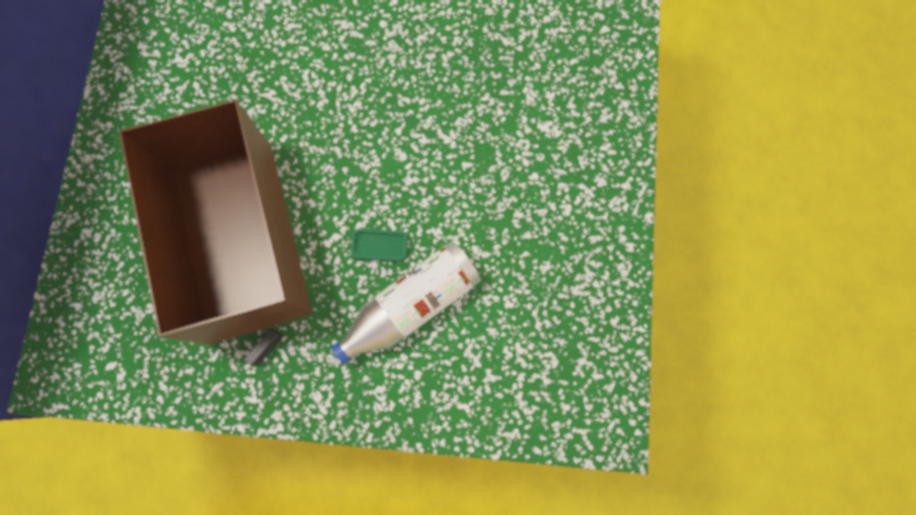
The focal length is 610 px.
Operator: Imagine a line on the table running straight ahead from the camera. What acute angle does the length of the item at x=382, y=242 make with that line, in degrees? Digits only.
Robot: 86
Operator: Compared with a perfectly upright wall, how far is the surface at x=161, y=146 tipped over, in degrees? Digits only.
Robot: 0
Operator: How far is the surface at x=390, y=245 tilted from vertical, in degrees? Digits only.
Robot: 90
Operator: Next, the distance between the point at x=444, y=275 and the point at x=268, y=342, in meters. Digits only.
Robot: 0.26
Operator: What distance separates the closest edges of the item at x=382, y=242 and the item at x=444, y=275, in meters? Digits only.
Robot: 0.03
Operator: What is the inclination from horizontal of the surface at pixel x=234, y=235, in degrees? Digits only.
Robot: 0
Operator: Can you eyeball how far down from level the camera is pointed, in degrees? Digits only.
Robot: 78
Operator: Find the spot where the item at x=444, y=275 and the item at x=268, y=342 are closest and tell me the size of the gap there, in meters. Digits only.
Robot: 0.08
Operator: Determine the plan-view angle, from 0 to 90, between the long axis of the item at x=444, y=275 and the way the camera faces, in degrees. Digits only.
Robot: 53
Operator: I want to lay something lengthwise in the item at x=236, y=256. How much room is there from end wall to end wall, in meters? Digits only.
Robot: 0.27
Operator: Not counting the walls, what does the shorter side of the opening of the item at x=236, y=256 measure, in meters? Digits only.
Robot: 0.15
